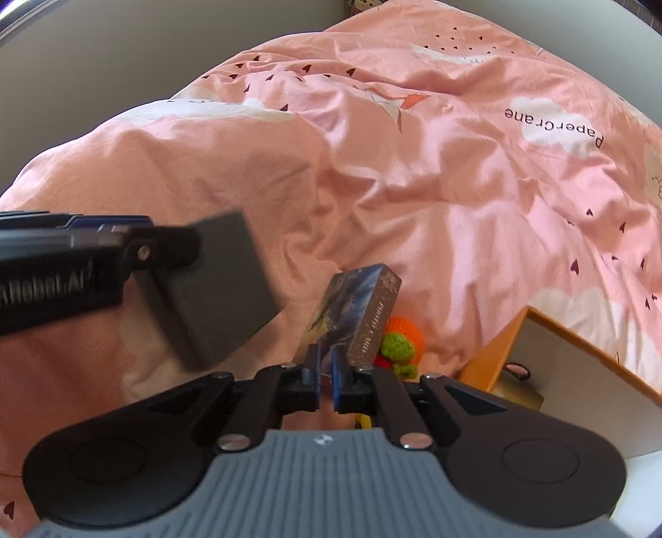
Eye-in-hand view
Question: Measure the straight-line distance from the point at (344, 160) to the point at (489, 147).
[A] 3.6 inches
[B] 1.7 inches
[C] 7.7 inches
Answer: C

Question: How far does the camera sit from the point at (471, 409)?
[A] 2.9 inches
[B] 4.4 inches
Answer: A

Question: Depth of the point at (489, 147) from the viewer?
[A] 6.0 inches
[B] 12.3 inches
[C] 2.9 inches
Answer: B

Question: Compute the norm of the vector from the point at (543, 69) to the point at (95, 296).
[A] 25.2 inches
[B] 47.5 inches
Answer: A

